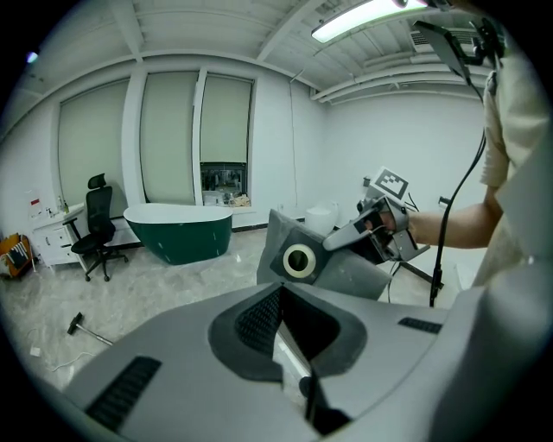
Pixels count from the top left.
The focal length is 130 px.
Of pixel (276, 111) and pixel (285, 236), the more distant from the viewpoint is pixel (276, 111).
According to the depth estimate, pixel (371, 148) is 163 centimetres from the camera.
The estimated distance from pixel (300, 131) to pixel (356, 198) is 155 centimetres.
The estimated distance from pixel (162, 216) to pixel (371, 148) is 310 centimetres.
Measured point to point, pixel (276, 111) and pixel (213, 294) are 261 centimetres apart.
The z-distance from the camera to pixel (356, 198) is 202 centimetres.
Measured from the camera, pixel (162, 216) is 135 centimetres away.
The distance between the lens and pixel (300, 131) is 207 centimetres.
